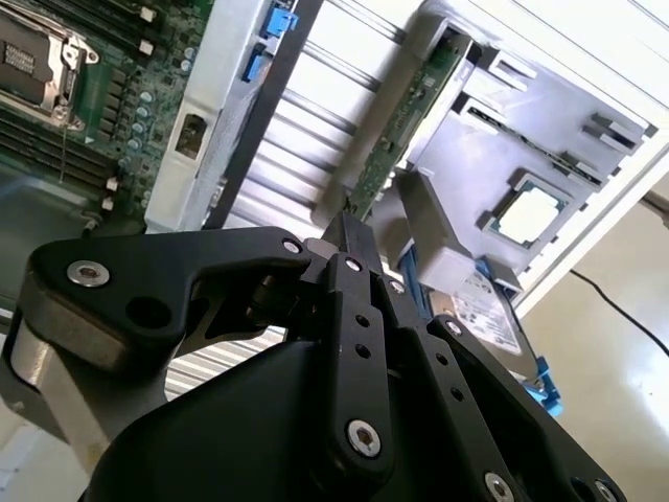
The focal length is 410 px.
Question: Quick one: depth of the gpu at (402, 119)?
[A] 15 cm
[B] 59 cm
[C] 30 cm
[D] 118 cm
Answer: C

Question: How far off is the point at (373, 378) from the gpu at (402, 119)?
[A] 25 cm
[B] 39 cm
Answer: A

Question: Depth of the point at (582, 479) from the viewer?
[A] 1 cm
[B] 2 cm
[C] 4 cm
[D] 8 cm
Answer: D

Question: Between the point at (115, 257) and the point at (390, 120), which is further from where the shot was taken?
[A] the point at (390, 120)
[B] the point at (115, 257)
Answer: A

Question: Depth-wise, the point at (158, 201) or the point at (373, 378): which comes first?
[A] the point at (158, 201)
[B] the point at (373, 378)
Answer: B

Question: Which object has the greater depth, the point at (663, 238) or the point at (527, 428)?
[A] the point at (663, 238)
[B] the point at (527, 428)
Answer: A

